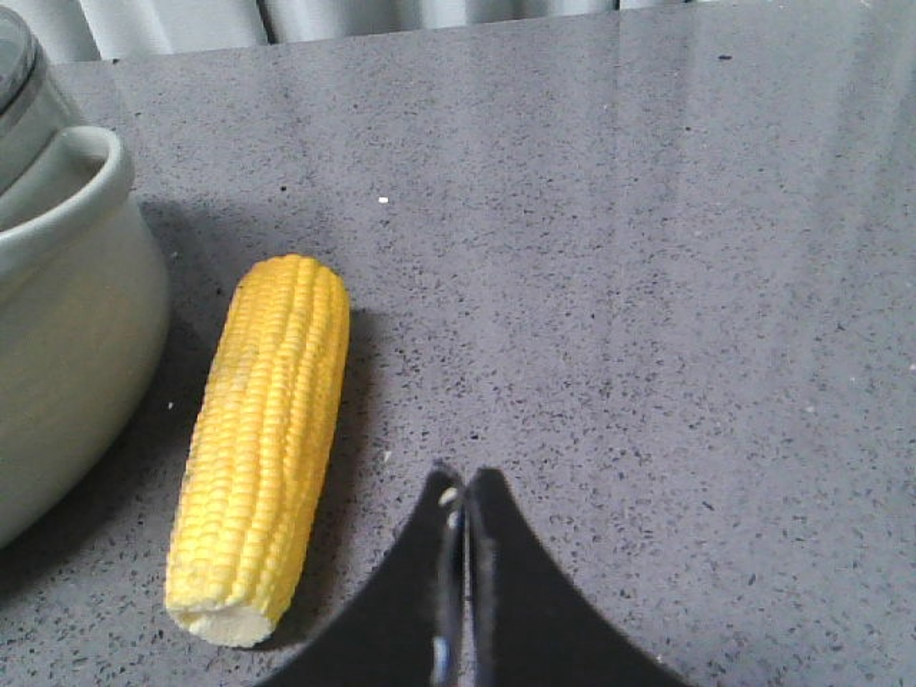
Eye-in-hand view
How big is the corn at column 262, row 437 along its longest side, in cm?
15.1 cm
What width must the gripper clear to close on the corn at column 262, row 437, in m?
0.045 m
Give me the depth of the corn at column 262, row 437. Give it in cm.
23.5 cm
